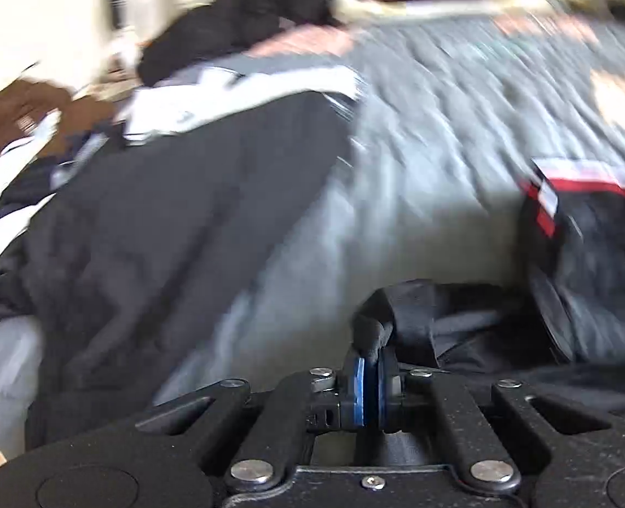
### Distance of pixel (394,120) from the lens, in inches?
I'd say 16.6 in.

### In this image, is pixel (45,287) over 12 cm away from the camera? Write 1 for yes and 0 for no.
1

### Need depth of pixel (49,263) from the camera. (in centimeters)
Around 25.4 cm.

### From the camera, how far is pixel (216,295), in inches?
Around 9.7 in.

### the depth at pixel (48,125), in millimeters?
Approximately 657 mm.

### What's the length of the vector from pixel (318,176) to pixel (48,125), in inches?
I'd say 25.9 in.

